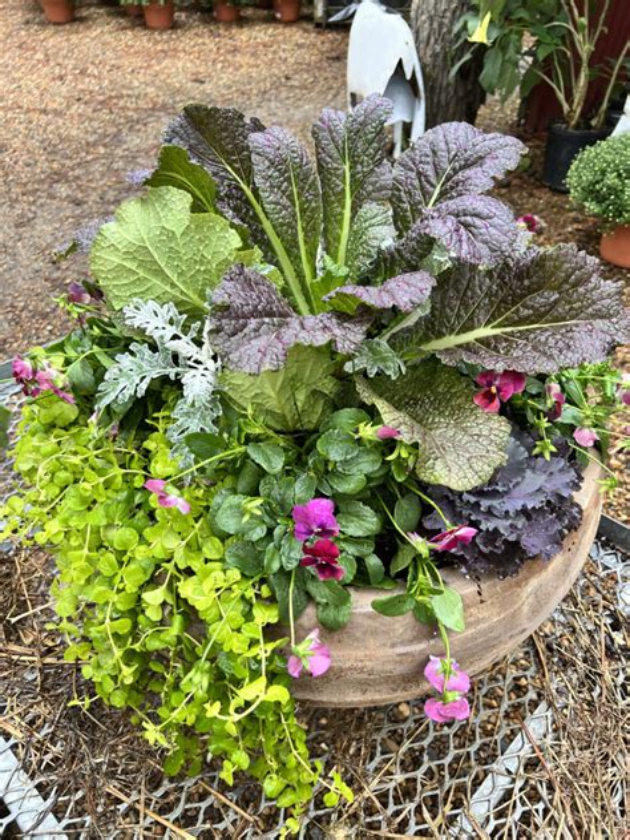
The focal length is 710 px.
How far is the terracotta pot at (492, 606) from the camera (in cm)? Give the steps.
Edge pixels: (294, 693), (599, 521)
Real size ≈ 39.5 cm
Size in pixels = √((599 - 294)² + (693 - 521)²) = 350 px
Distance = focal length × real size / size in pixels = 710 × 39.5 / 350 = 80.1 cm
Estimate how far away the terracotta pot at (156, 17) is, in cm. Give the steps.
Edge pixels: (143, 15), (174, 15)
Real size ≈ 21.5 cm
Size in pixels = 174 - 143 = 31 px
Distance = focal length × real size / size in pixels = 710 × 21.5 / 31 = 492.4 cm
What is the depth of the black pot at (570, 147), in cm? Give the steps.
Edge pixels: (595, 129), (551, 190)
Real size ≈ 30.2 cm
Size in pixels = √((595 - 551)² + (190 - 129)²) = 75 px
Distance = focal length × real size / size in pixels = 710 × 30.2 / 75 = 285.9 cm
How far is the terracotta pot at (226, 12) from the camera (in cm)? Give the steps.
Edge pixels: (213, 12), (240, 12)
Real size ≈ 18.9 cm
Size in pixels = 240 - 213 = 27 px
Distance = focal length × real size / size in pixels = 710 × 18.9 / 27 = 497.0 cm
